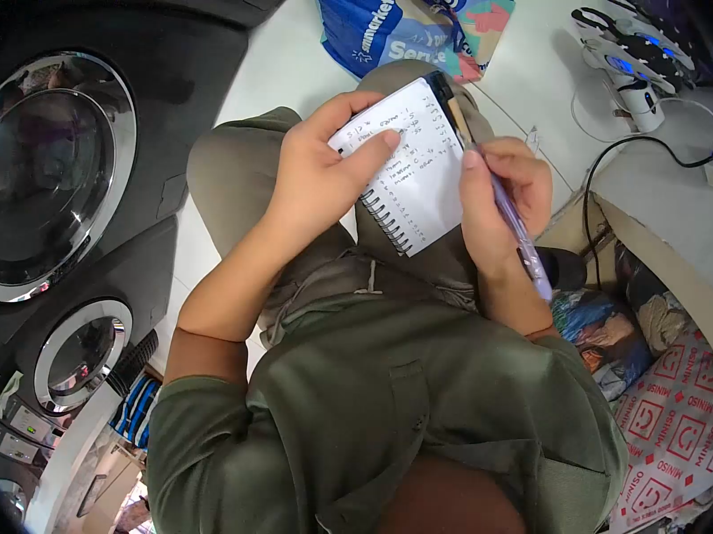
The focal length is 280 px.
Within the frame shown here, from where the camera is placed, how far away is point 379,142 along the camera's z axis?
0.575 feet

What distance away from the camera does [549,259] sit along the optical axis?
55.4 cm

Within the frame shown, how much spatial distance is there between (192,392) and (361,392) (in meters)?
0.142

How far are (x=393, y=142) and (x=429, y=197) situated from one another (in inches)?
2.40

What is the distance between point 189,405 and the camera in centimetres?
16.9

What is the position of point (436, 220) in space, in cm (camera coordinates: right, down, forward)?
(7.1, -4.2, 23.5)

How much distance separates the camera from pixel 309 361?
0.671ft

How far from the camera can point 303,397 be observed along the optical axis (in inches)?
7.05

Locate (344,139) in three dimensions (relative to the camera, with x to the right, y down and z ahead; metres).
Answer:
(-0.009, -0.088, 0.176)

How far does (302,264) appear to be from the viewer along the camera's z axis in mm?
363

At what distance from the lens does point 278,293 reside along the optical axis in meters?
0.362

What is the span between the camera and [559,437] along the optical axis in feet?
0.418

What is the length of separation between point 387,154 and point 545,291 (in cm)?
14.8

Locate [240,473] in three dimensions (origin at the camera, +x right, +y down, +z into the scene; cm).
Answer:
(-7.6, 13.3, 12.8)

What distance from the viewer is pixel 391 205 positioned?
0.219 m
